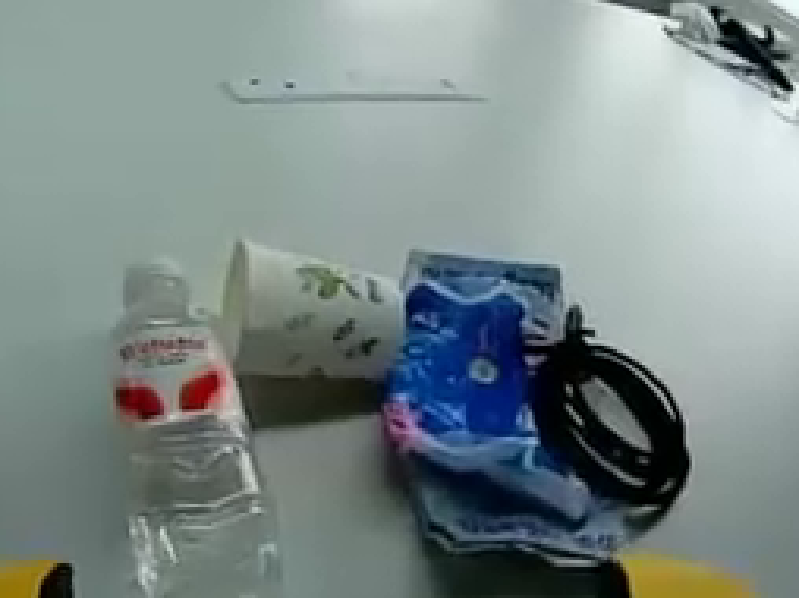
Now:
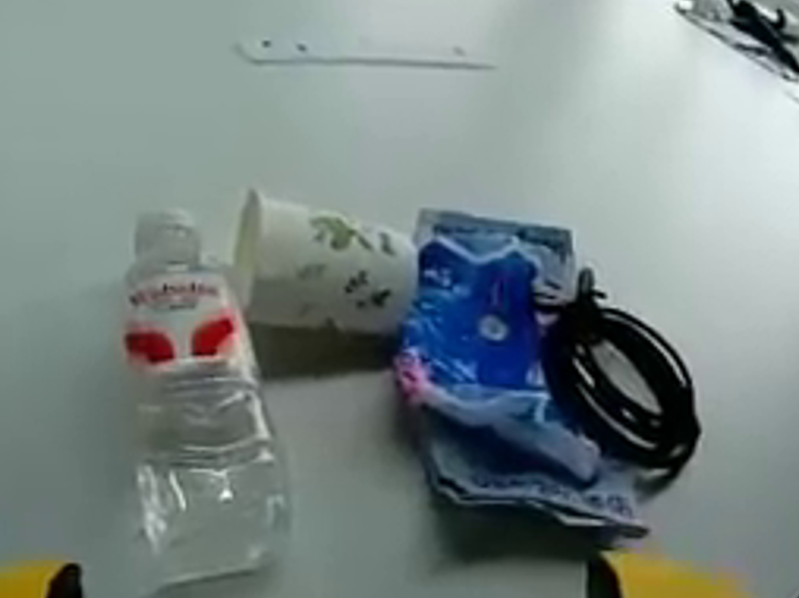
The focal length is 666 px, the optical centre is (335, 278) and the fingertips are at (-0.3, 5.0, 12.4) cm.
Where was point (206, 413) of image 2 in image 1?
[196, 468]
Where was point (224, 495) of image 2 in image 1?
[216, 548]
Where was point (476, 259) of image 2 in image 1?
[464, 301]
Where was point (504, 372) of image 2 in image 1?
[493, 416]
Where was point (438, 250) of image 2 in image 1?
[426, 293]
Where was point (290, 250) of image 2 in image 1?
[278, 301]
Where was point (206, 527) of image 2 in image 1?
[198, 578]
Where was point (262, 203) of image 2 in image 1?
[249, 252]
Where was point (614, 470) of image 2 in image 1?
[605, 509]
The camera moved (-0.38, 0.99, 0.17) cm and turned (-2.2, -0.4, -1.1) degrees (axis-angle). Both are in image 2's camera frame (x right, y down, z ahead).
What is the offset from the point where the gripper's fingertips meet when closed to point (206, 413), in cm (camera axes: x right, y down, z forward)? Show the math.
Match in image 1: (196, 468)
Lens distortion: too large to triangulate
Depth ≈ 23.8 cm
Right of the camera = (x − centre x) × depth ÷ focal length = (206 − 335) × 23.8 ÷ 666 = -4.6 cm
Down from the camera = (y − centre y) × depth ÷ focal length = (413 − 278) × 23.8 ÷ 666 = 4.8 cm
Offset = (right, down, depth) − fingertips = (-4.6, 4.8, 23.8) − (-0.3, 5.0, 12.4) = (-4.3, -0.2, 11.4) cm
Between the fingers? no
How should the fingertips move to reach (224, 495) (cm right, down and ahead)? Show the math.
Match in image 1: (216, 548)
Lens distortion: too large to triangulate
Depth ≈ 23.5 cm
Right of the camera ≈ -4.1 cm
Down from the camera ≈ 8.0 cm
Offset = (right, down, depth) − fingertips = (-4.1, 8.0, 23.5) − (-0.3, 5.0, 12.4) = (-3.8, 3.0, 11.1) cm
Between the fingers? no
